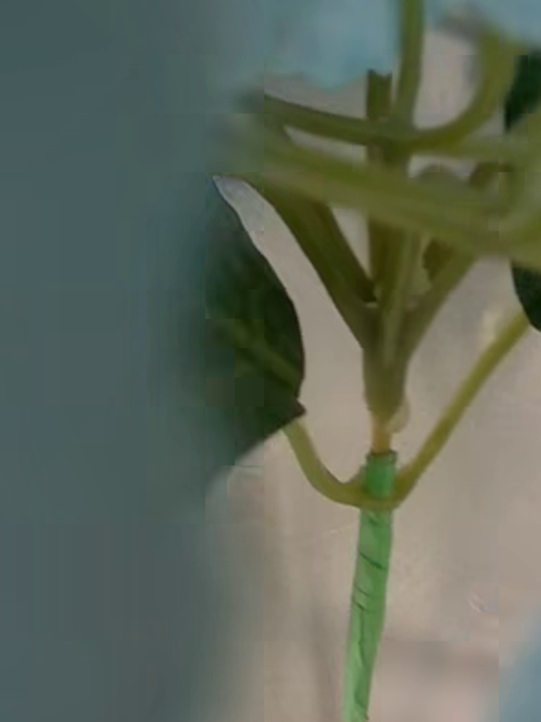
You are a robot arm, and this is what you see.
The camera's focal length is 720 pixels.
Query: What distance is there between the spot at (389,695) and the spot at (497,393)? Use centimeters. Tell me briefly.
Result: It's about 5 centimeters.
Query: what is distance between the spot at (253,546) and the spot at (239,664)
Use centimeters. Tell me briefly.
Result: Around 2 centimeters, point to point.
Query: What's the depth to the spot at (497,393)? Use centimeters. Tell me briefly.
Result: 9 centimeters.
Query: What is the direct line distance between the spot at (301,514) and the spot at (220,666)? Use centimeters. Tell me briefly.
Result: Straight line: 3 centimeters.
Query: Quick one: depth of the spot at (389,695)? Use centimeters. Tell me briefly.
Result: Estimated at 11 centimeters.
